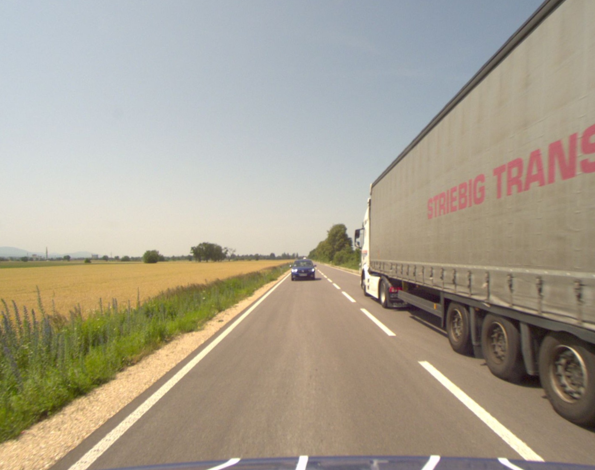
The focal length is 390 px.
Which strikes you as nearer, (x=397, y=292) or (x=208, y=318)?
(x=397, y=292)

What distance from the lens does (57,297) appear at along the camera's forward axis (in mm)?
22768

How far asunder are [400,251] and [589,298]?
617 centimetres

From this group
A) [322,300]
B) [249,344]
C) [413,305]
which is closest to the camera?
[249,344]

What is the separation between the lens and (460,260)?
18.5 feet

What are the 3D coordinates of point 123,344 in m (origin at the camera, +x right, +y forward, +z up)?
(-3.51, 7.83, -2.22)

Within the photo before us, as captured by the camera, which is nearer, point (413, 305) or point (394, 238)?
point (413, 305)

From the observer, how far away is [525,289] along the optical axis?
3.96 m

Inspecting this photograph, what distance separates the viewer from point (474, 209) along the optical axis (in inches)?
206

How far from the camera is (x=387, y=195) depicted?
1109 centimetres

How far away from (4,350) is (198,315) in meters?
5.70

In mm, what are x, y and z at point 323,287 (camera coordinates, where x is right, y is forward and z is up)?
(1549, 21506, -2930)

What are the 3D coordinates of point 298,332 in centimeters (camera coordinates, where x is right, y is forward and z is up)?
(6, 864, -221)

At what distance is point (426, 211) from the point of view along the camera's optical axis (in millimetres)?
7356

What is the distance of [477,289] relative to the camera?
16.4 ft

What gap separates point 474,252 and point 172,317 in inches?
332

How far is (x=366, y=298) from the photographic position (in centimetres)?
1584

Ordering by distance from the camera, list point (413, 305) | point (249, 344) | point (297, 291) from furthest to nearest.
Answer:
point (297, 291) > point (413, 305) > point (249, 344)

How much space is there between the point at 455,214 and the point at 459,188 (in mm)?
400

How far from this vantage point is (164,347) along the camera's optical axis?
7556mm

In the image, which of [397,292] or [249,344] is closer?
[249,344]

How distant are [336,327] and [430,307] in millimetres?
2545

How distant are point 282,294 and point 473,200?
13.6m
